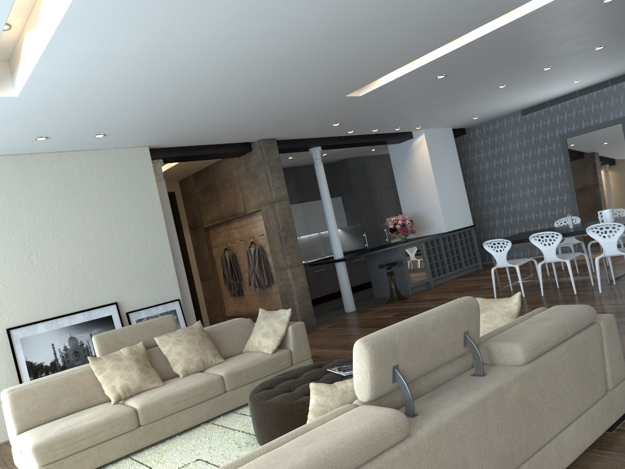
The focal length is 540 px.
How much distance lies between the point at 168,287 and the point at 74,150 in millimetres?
1996

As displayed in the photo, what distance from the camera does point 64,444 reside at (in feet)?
12.9

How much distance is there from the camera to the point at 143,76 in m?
4.51

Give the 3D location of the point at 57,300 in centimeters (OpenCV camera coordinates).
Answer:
(-286, 74, 607)

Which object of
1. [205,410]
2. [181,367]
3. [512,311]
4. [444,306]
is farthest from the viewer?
[181,367]

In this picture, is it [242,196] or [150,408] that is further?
[242,196]

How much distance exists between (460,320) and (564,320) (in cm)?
69

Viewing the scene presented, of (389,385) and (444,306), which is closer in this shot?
(389,385)

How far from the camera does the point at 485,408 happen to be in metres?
2.26

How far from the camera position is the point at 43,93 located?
4404 mm

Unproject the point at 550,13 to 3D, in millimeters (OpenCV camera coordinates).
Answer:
(2276, -2118, 5182)

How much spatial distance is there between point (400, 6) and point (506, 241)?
409 cm

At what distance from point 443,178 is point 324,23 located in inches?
276

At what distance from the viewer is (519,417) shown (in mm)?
2397

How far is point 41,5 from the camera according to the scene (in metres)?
3.50

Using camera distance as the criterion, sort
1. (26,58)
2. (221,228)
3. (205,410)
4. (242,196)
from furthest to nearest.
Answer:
(221,228), (242,196), (205,410), (26,58)

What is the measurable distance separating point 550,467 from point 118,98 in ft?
14.4

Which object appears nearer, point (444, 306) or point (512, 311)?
point (444, 306)

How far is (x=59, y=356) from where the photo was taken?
5923mm

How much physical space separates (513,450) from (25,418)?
3711 mm

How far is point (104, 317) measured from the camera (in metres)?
6.32

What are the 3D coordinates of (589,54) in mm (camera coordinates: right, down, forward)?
(3710, -2418, 7255)

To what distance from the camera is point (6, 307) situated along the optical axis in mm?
5754
